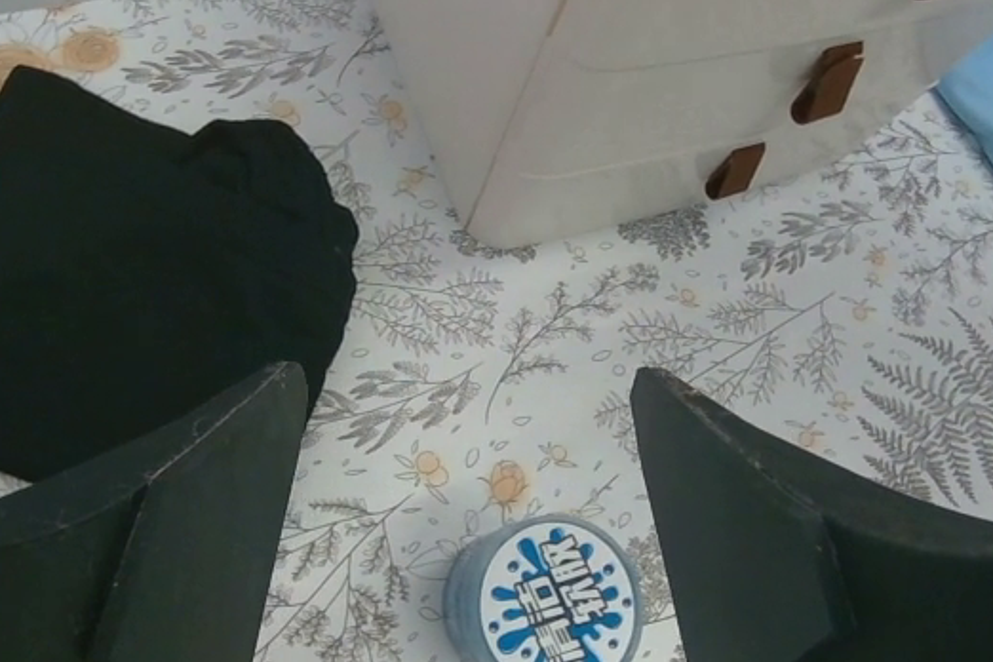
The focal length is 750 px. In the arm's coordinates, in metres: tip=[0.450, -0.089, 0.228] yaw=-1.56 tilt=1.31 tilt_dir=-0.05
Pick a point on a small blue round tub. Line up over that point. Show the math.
Small blue round tub: at (541, 605)
Going straight down, the gripper lands at: (377, 519)
Offset right in the image ≈ 0.055 m
Offset up in the image ≈ -0.037 m
Image right, in the arm's axes = (cos(yaw), sin(yaw)) = (cos(-1.56), sin(-1.56)) = (0.011, -1.000)
Image up, in the arm's axes = (-sin(yaw), cos(yaw)) = (1.000, 0.011)
Move = offset right · image right + offset up · image up = 0.055 · (0.011, -1.000) + (-0.037) · (1.000, 0.011) = (-0.036, -0.055) m
Goal = tip + move = (0.450, -0.089) + (-0.036, -0.055) = (0.414, -0.144) m
Length of the move = √((-0.036)² + (-0.055)²) = 0.066 m
Already lined up (within 0.02 m)? 0.066 ≥ 0.02, so no
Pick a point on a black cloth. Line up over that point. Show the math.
Black cloth: at (71, 276)
Going straight down, the gripper lands at: (377, 519)
Offset right in the image ≈ -0.142 m
Offset up in the image ≈ 0.097 m
Image right, in the arm's axes = (cos(yaw), sin(yaw)) = (cos(-1.56), sin(-1.56)) = (0.011, -1.000)
Image up, in the arm's axes = (-sin(yaw), cos(yaw)) = (1.000, 0.011)
Move = offset right · image right + offset up · image up = -0.142 · (0.011, -1.000) + 0.097 · (1.000, 0.011) = (0.095, 0.143) m
Goal = tip + move = (0.450, -0.089) + (0.095, 0.143) = (0.545, 0.054) m
Length of the move = √(0.095² + 0.143²) = 0.172 m
Already lined up (within 0.02 m)? 0.172 ≥ 0.02, so no
